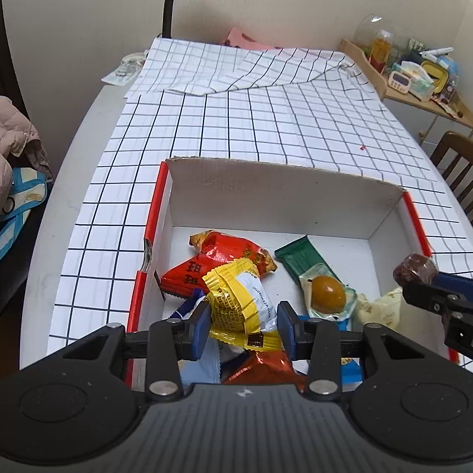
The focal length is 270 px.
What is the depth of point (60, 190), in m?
0.351
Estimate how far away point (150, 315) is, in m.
0.214
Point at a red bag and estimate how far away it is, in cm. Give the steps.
Location: (217, 248)
Edges: (165, 273), (259, 246)
Span in the image = √((259 - 165)² + (273 - 246)²) = 98 px
Actual span ≈ 9.7 cm
Distance from the camera = focal length × actual span / span in the image = 270 × 9.7 / 98 = 26.7 cm
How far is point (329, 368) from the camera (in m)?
0.067
